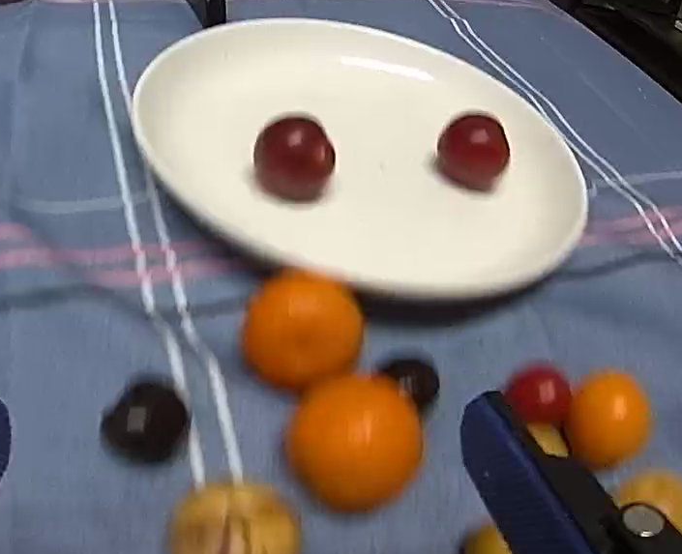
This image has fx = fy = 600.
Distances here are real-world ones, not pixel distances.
How far is point <512, 163> away from point <330, 123>? A rough figure will do. Spell it out.
One hundred seventeen millimetres
Depth-wise, which is further back, point <512, 163> or point <592, 455>?
Point <512, 163>
Can you tell how far point <330, 123> is from the camera? A rough figure will do. Spell it out.
Three hundred fifty millimetres
Relative to the camera, is point <116, 271> nearer than point <332, 204>?
Yes
